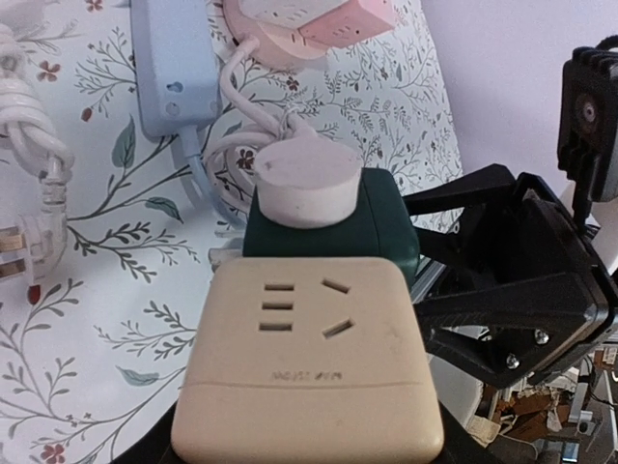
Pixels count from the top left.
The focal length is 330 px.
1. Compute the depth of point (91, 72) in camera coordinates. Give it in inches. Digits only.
5.8
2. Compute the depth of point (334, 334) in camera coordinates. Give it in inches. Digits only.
2.8
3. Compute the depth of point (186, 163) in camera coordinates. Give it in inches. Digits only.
7.7
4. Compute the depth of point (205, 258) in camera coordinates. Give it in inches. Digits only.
8.1
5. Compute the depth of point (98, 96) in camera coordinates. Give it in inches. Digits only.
6.0
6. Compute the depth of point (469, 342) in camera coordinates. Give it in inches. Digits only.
5.0
